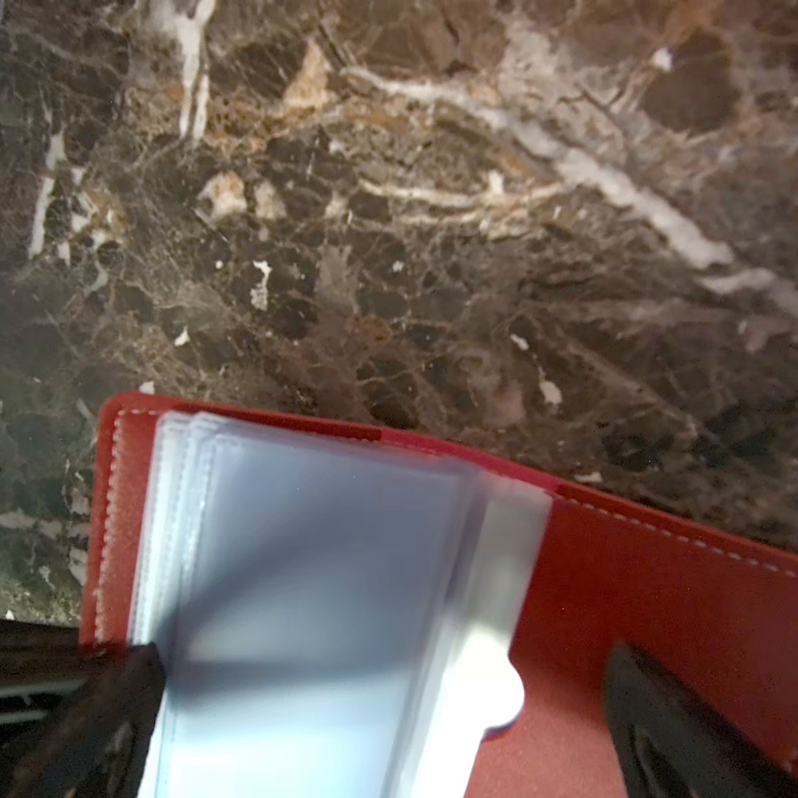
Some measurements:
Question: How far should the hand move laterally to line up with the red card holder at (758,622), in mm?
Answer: right 72

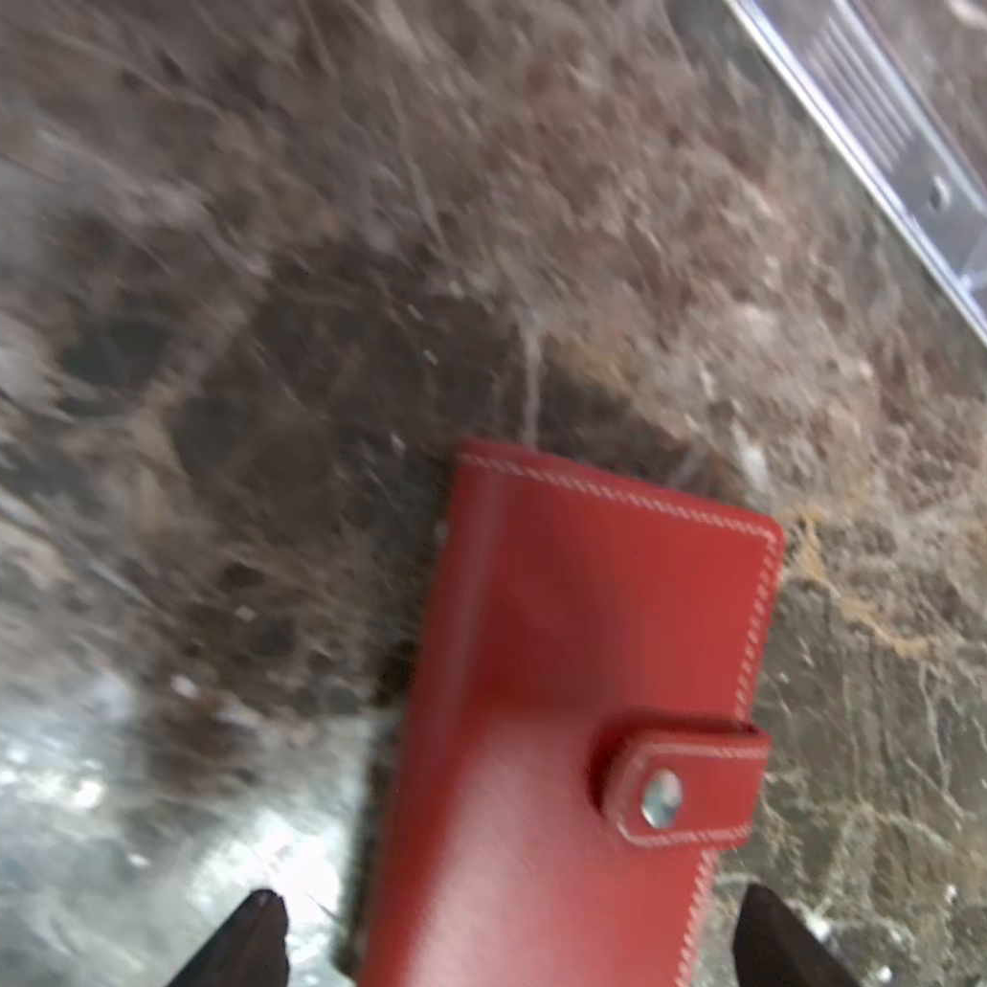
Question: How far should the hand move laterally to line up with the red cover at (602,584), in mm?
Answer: right 17

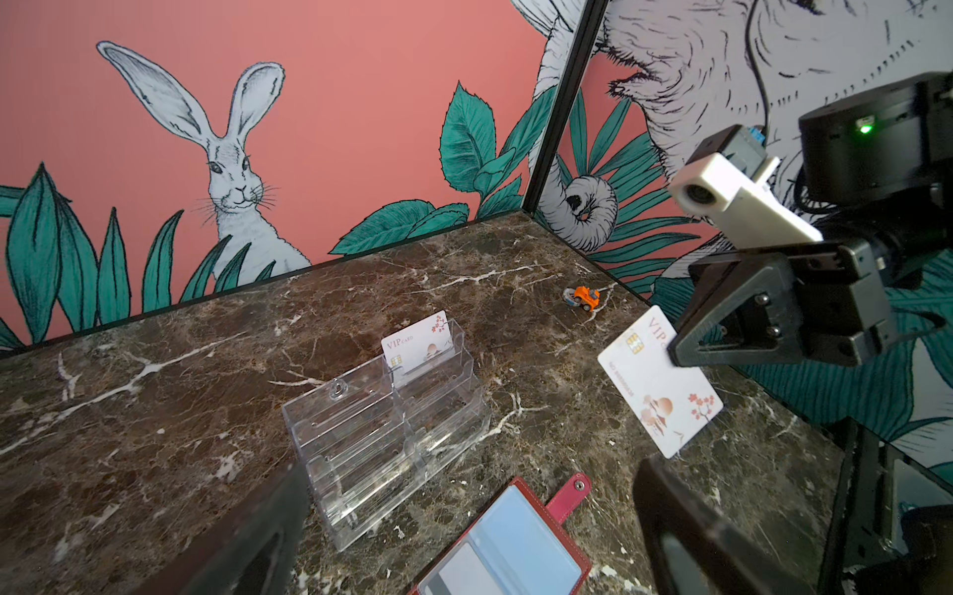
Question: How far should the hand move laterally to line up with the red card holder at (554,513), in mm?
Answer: right 94

